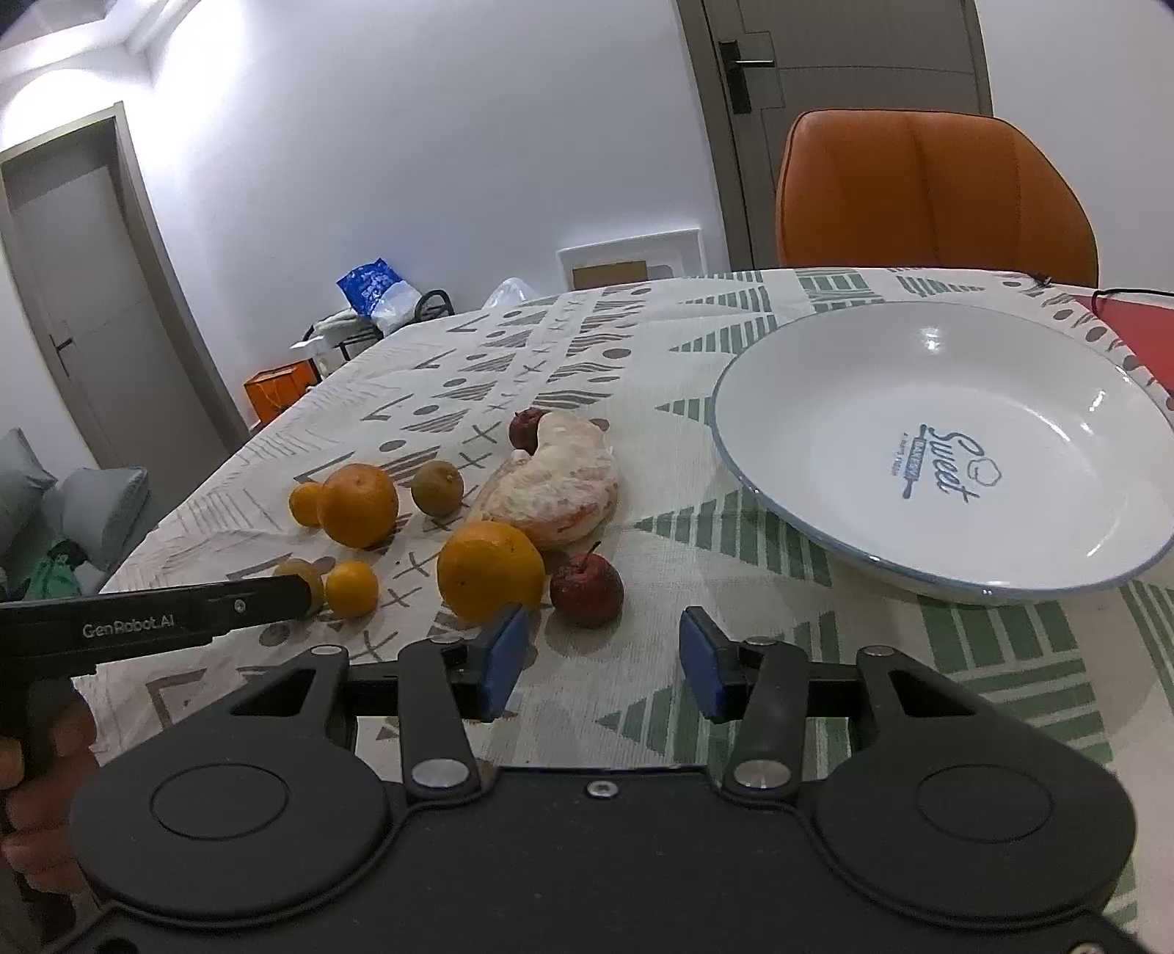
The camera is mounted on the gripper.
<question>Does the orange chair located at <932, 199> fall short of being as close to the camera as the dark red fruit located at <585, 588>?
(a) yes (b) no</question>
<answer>(a)</answer>
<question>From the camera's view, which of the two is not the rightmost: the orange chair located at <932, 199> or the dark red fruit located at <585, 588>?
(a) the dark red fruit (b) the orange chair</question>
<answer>(a)</answer>
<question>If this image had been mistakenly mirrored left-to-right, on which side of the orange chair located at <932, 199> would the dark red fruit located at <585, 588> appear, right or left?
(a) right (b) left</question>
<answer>(a)</answer>
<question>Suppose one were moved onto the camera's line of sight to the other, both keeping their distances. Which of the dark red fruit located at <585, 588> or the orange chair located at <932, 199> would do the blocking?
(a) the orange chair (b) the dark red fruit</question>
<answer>(b)</answer>
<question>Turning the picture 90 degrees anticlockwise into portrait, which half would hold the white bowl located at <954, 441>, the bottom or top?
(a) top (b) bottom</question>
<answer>(a)</answer>
